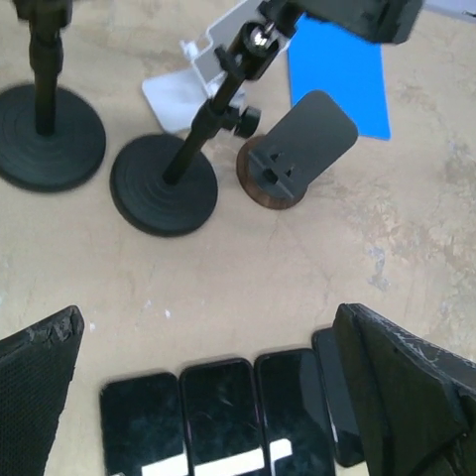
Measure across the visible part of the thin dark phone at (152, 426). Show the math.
Actual span ≈ 6.9 cm
Opposite edges: (102, 432), (182, 423)
Span in the image = √((182 - 102)² + (432 - 423)²) = 81 px
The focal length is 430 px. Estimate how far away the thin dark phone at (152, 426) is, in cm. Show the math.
Depth = focal length · actual span / span in the image = 430 · 6.9 / 81 = 36.6 cm
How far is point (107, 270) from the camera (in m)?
0.404
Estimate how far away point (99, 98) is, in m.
0.443
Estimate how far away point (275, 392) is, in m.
0.431
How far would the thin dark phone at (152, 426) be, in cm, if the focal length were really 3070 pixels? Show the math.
Depth = focal length · actual span / span in the image = 3070 · 6.9 / 81 = 261.5 cm
